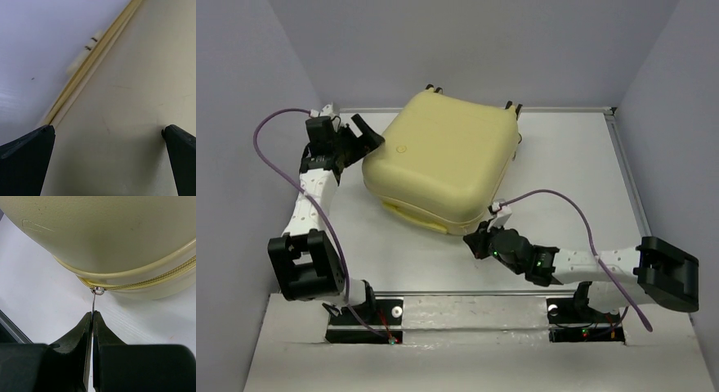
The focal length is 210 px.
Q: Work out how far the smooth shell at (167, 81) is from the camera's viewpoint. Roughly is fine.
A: About 17 cm
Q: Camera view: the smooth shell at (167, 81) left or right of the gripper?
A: Right
